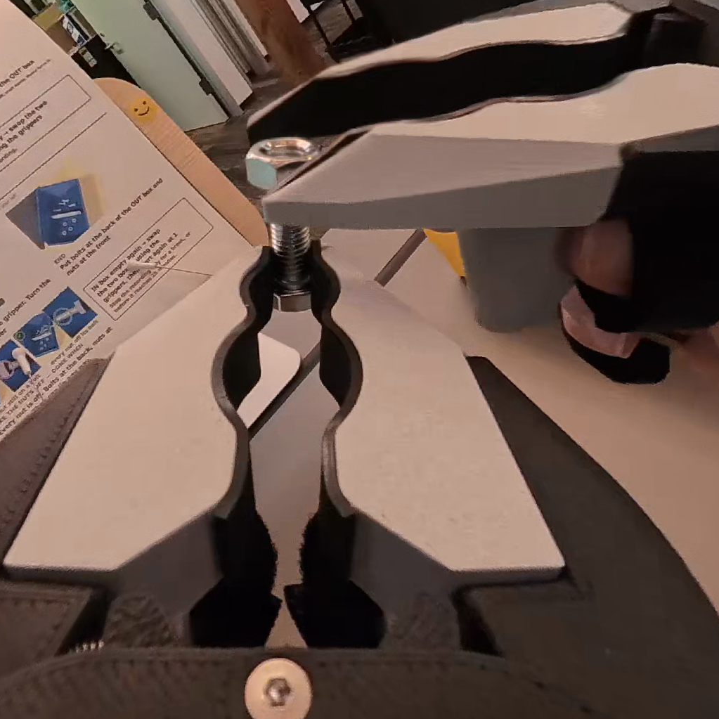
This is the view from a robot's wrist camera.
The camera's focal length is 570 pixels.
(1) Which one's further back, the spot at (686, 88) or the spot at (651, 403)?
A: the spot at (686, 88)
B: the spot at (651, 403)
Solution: B
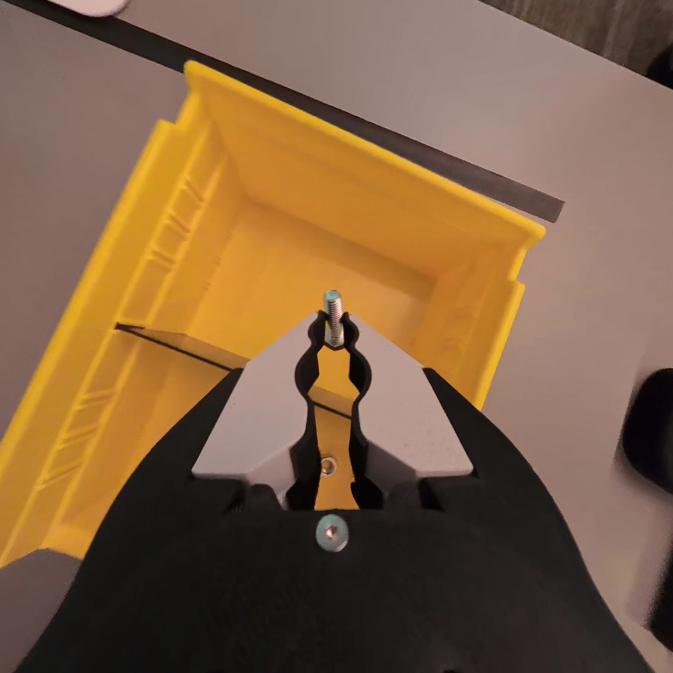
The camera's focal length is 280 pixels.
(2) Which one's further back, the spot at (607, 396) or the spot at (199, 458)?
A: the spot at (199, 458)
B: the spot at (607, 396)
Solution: B
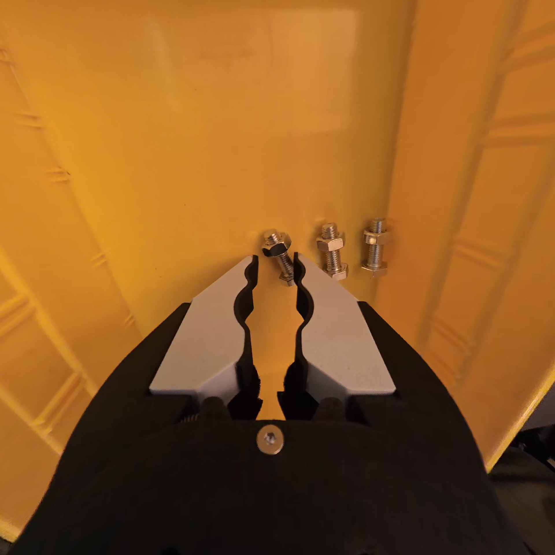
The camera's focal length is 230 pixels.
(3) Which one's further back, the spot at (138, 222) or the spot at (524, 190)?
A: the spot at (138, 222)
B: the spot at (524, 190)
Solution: A
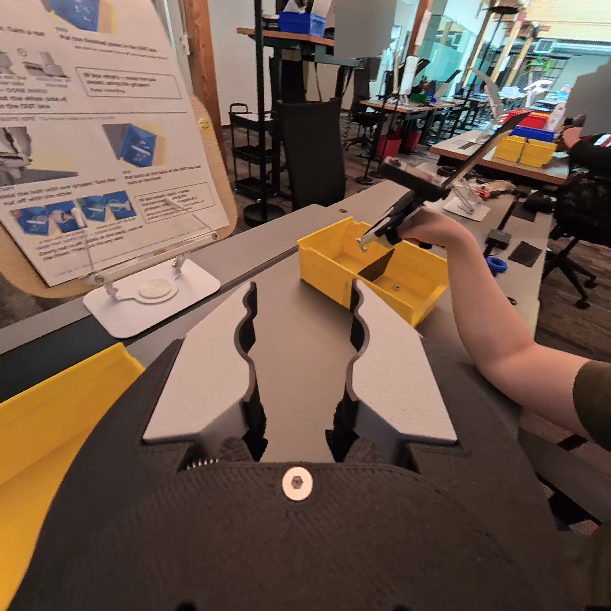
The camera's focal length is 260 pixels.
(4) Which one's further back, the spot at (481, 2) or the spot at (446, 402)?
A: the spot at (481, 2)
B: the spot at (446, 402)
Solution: A
